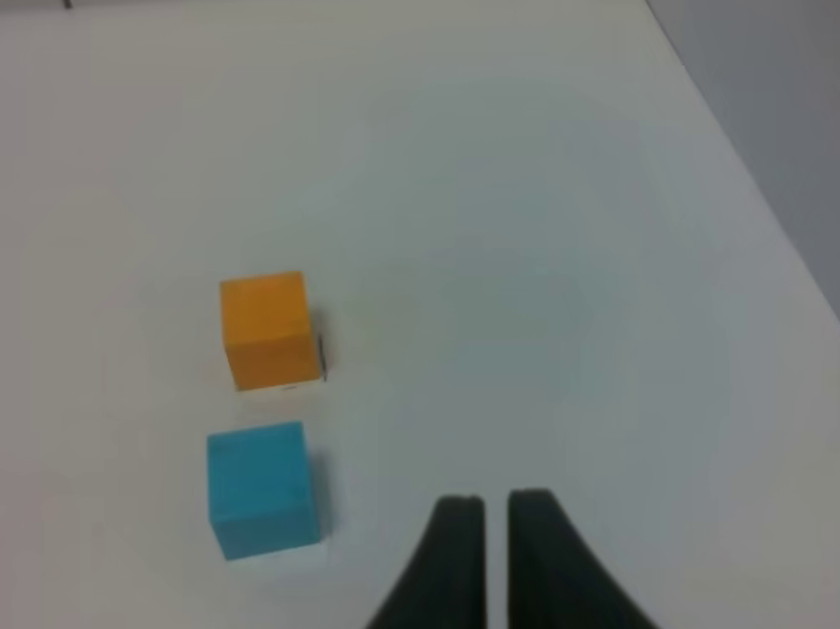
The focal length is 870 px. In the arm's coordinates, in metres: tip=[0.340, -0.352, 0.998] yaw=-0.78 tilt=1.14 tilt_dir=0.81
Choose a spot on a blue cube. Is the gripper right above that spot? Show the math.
Blue cube: at (261, 495)
Going straight down, the gripper lands: below the image
Gap right in the image ~ -0.084 m
Gap up in the image ~ 0.131 m
Image right, in the arm's axes = (cos(yaw), sin(yaw)) = (cos(-0.78), sin(-0.78)) = (0.711, -0.703)
Image up, in the arm's axes = (-sin(yaw), cos(yaw)) = (0.703, 0.711)
Move = gap right * image right + gap up * image up = -0.084 * (0.711, -0.703) + 0.131 * (0.703, 0.711) = (0.032, 0.152) m
Target = tip + move = (0.340, -0.352) + (0.032, 0.152) = (0.372, -0.200) m
Length of the move = sqrt(0.032**2 + 0.152**2) = 0.155 m
Lined up (within 0.02 m)? 0.155 >= 0.02, so no
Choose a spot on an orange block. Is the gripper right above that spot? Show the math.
Orange block: at (267, 337)
Going straight down, the gripper lands: below the image
Gap right in the image ~ -0.091 m
Gap up in the image ~ 0.213 m
Image right, in the arm's axes = (cos(yaw), sin(yaw)) = (cos(-0.78), sin(-0.78)) = (0.711, -0.703)
Image up, in the arm's axes = (-sin(yaw), cos(yaw)) = (0.703, 0.711)
Move = gap right * image right + gap up * image up = -0.091 * (0.711, -0.703) + 0.213 * (0.703, 0.711) = (0.085, 0.215) m
Target = tip + move = (0.340, -0.352) + (0.085, 0.215) = (0.425, -0.137) m
Length of the move = sqrt(0.085**2 + 0.215**2) = 0.231 m
Lined up (within 0.02 m)? 0.231 >= 0.02, so no
